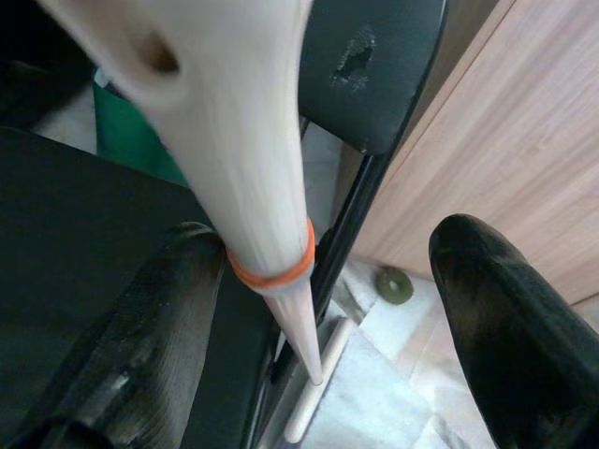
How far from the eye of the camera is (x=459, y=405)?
2.572ft

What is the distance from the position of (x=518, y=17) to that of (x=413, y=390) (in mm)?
672

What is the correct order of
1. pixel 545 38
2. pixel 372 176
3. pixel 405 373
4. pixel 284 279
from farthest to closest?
pixel 405 373, pixel 545 38, pixel 372 176, pixel 284 279

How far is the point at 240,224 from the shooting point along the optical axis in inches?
2.70

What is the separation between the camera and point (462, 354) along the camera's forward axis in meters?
0.081

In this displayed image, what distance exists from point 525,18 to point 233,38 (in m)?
0.462

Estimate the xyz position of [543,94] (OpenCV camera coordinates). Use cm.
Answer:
(30.0, -16.0, 47.5)

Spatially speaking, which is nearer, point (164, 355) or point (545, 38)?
point (164, 355)

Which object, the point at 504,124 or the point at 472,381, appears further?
the point at 504,124

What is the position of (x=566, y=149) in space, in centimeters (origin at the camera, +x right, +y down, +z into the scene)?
(36.8, -10.2, 53.1)

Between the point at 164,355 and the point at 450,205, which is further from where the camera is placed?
the point at 450,205

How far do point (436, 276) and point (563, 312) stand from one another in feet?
0.126

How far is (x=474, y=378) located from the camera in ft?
0.248

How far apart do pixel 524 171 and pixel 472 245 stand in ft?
1.906

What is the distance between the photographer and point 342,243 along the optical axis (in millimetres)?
301

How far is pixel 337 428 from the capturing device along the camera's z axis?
0.699 metres

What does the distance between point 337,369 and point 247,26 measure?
763 mm

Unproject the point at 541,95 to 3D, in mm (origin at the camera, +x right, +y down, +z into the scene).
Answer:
(300, -159, 478)

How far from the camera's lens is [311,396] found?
0.614 m

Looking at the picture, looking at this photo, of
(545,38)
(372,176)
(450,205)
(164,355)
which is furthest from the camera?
(450,205)

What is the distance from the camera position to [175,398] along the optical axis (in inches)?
2.61

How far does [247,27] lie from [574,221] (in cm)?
72.8

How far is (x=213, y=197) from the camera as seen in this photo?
6.6cm
